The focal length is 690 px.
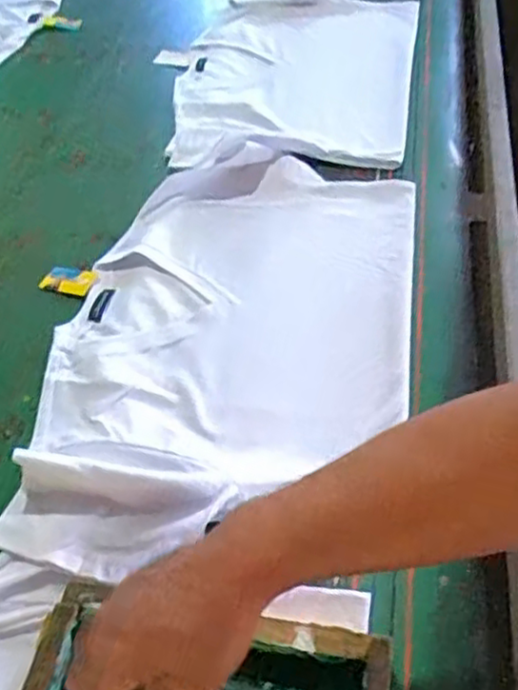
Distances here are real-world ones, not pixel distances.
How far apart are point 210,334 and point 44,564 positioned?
29.8cm

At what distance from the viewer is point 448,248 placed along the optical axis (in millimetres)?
885

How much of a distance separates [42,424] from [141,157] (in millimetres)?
456

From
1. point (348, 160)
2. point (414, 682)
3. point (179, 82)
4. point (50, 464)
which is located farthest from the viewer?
point (179, 82)

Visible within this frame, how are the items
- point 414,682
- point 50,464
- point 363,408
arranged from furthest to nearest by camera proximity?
point 363,408 → point 50,464 → point 414,682

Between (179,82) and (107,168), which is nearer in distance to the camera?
(107,168)

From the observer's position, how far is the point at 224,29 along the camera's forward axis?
124.4cm

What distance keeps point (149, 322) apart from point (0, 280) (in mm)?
227

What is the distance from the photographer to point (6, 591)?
0.572m

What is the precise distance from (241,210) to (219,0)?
62.6cm

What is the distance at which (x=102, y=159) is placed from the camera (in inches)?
39.03

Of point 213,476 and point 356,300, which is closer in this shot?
point 213,476

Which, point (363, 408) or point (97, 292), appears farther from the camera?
point (97, 292)

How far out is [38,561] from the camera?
58.8 cm

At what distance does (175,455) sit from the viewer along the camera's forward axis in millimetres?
647

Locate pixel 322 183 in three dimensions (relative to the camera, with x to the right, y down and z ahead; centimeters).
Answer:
(8.5, -21.7, 93.4)

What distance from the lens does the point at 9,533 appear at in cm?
61.0

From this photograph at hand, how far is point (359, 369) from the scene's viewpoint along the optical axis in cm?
72.2

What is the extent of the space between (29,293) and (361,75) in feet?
2.551

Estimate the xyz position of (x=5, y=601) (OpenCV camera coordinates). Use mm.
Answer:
(-210, 213, 568)

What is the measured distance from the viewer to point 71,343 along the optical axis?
0.767 metres

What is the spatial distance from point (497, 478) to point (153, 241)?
57.7cm

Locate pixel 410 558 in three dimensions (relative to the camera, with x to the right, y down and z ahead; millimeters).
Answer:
(93, 130, 413)
